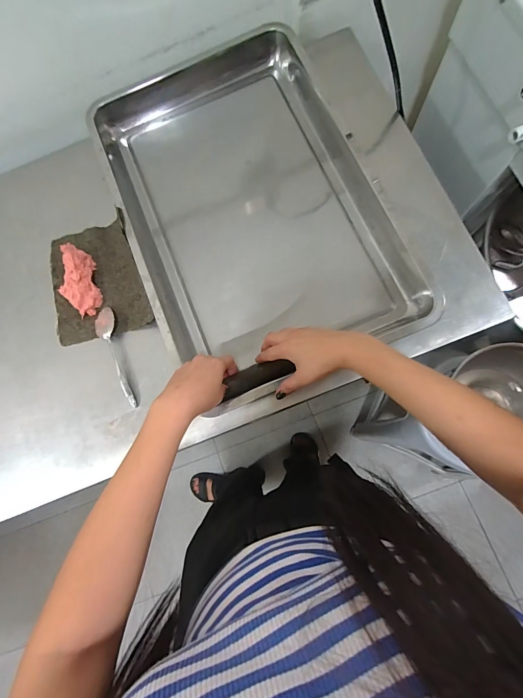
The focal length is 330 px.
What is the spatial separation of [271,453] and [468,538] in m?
0.736

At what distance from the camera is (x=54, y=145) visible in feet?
2.068

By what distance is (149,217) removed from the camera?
1.886ft

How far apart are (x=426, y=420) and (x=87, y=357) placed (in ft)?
1.632

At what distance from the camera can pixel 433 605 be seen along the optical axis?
15.0cm

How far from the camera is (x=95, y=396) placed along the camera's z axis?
0.524m

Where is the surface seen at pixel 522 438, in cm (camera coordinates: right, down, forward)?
(22.9, 7.8, 28.9)

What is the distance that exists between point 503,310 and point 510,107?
386mm

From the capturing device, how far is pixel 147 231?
569mm

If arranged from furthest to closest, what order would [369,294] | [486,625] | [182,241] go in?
[182,241] > [369,294] > [486,625]

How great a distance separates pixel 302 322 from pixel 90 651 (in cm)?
42.9

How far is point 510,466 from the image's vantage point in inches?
11.31

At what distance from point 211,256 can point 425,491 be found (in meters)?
1.120

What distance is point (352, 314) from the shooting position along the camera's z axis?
0.518 meters

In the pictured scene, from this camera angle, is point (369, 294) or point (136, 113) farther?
point (136, 113)

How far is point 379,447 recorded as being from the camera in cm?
128.5

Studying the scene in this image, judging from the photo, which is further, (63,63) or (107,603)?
(63,63)

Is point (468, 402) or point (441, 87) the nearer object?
point (468, 402)

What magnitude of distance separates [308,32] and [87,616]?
0.901 metres

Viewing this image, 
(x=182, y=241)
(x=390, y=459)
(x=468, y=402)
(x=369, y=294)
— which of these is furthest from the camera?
(x=390, y=459)

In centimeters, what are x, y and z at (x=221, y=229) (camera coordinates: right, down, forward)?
(-7.0, -21.0, 57.9)

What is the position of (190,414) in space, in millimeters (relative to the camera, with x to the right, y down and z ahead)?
(-78, 72, 360)

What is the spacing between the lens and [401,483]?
48.26 inches
